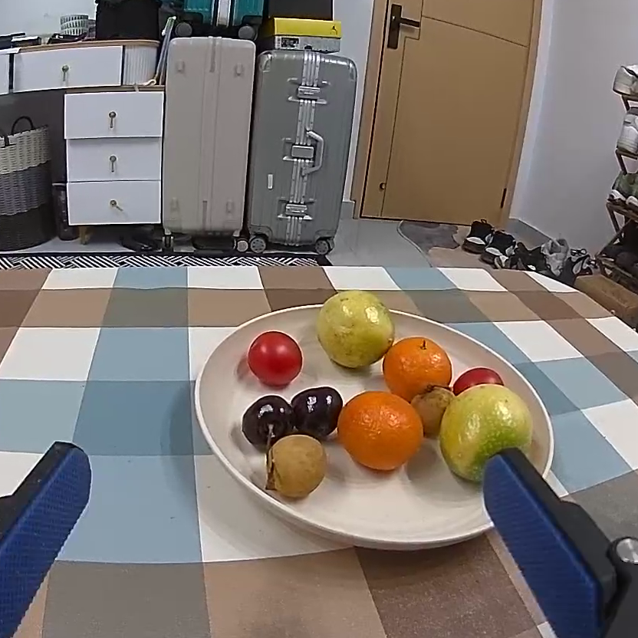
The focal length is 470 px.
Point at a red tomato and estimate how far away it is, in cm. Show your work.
Pixel: (274, 357)
Endpoints: (255, 339), (294, 377)
Size in the image = √((294 - 255)² + (377 - 339)²) = 54 px
Actual size ≈ 4.0 cm
Depth = focal length · actual size / size in the image = 470 · 4.0 / 54 = 34.8 cm
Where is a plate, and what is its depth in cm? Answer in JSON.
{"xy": [415, 506], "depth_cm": 26.5}
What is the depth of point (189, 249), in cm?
205.8
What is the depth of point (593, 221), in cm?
221.6
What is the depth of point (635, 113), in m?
1.58
